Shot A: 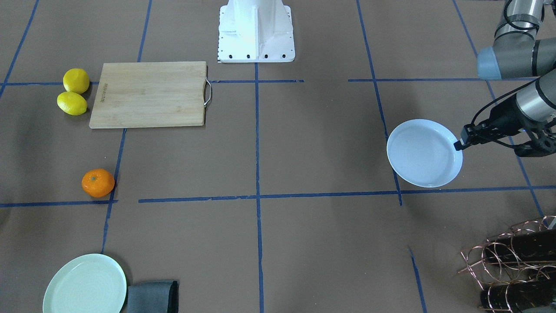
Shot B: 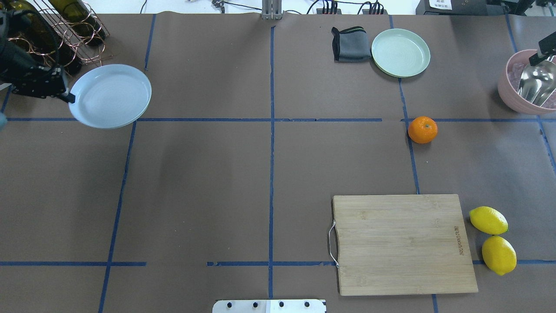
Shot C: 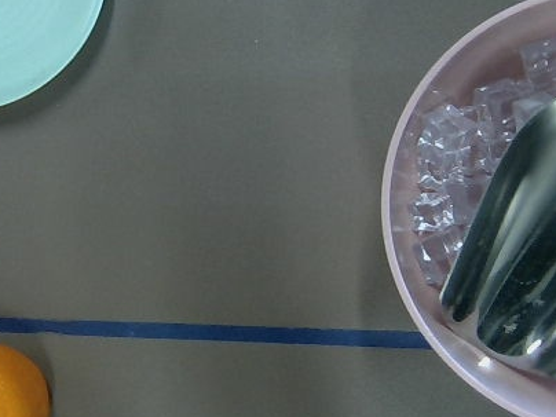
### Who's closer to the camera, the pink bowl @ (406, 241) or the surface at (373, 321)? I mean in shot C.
The pink bowl @ (406, 241)

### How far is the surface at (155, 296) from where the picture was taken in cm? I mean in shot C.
40.5 cm

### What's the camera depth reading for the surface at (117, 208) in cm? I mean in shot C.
40.5 cm

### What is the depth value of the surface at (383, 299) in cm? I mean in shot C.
39.7 cm

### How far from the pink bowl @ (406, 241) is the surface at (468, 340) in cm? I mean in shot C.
5.8 cm

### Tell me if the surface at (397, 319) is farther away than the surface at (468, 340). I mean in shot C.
Yes

